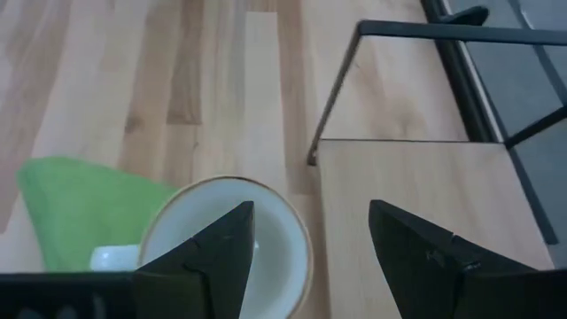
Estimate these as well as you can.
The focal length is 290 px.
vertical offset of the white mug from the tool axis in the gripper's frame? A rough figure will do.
Down by 64 mm.
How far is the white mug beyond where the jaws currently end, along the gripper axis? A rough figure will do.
29 mm.
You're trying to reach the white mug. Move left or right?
Left.
